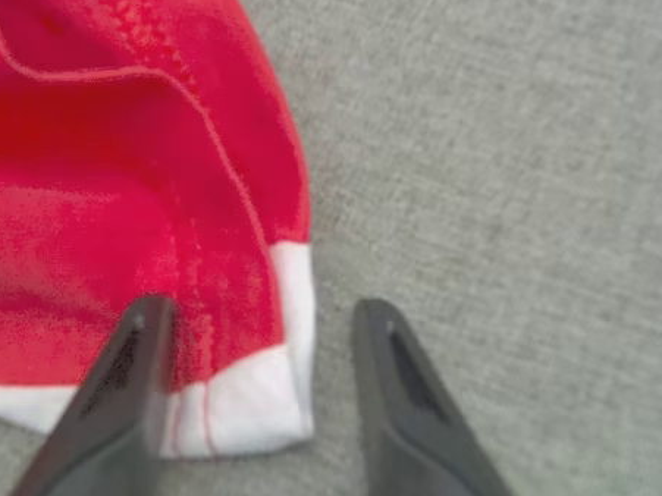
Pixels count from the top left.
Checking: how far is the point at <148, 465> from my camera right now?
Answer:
8 centimetres
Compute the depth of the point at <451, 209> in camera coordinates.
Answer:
11 centimetres
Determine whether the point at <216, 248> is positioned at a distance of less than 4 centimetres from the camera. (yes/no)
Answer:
no
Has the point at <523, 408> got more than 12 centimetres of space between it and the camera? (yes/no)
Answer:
no
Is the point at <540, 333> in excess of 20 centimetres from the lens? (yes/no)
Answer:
no
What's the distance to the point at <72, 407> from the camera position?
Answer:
8 centimetres
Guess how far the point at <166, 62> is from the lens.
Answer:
10 centimetres
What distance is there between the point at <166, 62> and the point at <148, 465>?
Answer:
5 centimetres
